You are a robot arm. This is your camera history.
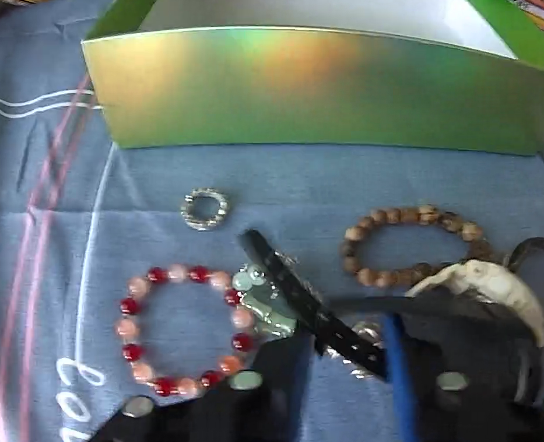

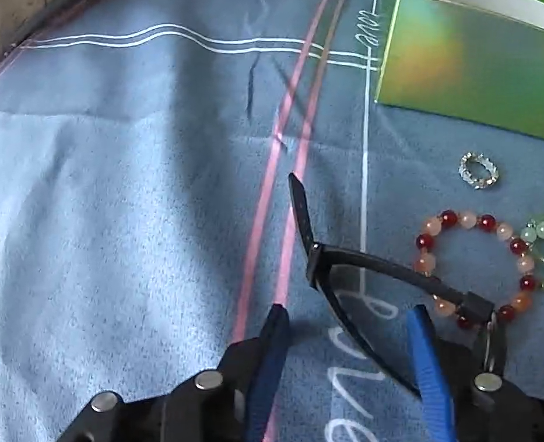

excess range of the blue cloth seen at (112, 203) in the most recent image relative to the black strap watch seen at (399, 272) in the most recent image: 1.7 inches
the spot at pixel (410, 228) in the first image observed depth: 6.7 inches
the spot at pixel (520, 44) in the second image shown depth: 5.2 inches
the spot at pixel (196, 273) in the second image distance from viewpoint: 5.6 inches
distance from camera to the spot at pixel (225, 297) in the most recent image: 5.4 inches
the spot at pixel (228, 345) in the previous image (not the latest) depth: 5.5 inches
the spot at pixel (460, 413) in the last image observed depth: 2.4 inches
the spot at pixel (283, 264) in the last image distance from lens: 5.7 inches
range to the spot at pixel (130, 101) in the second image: 8.3 inches
